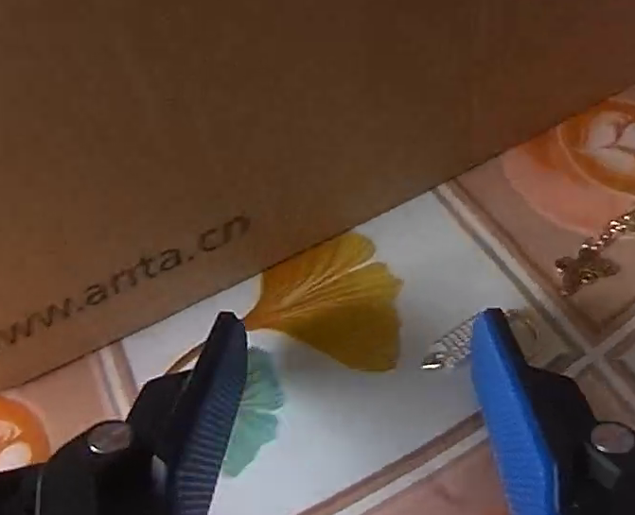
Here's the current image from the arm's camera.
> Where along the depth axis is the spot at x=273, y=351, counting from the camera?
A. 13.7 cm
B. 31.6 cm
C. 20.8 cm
A
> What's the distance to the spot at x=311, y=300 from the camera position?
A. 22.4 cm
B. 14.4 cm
B
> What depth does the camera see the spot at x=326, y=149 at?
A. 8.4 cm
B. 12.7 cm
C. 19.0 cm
B
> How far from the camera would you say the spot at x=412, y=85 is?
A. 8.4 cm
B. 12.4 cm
B
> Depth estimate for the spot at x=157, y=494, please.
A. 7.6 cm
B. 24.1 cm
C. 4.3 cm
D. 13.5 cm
A
